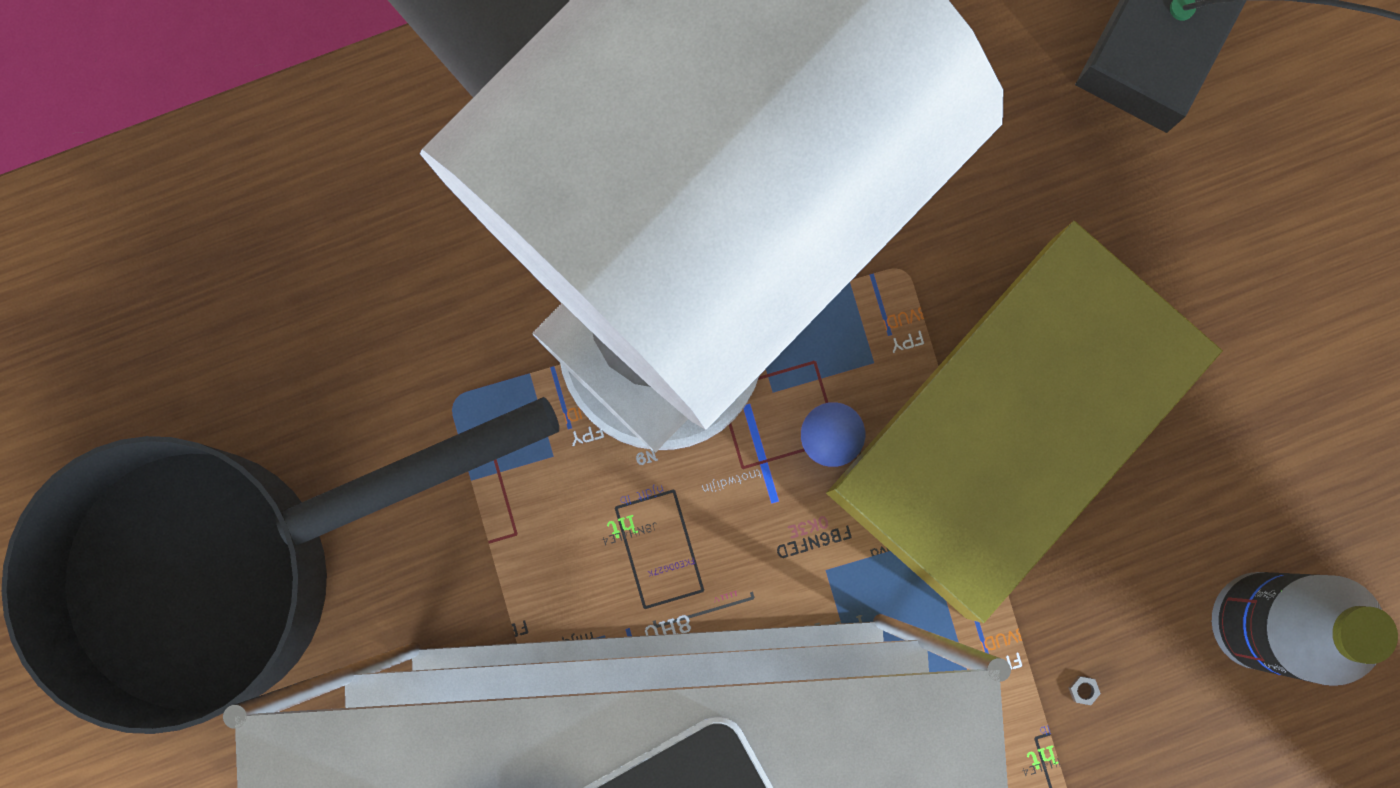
Distance (the point at (970, 642), the bottle near (1303, 626)) = 217 mm.
distance from the point at (589, 370) to the nut near (1093, 690) = 393 mm.
the bottle near (1303, 626) z-depth = 995 mm.
the ball near (833, 434) depth from viewpoint = 1108 mm.
depth of the point at (145, 416) = 1150 mm.
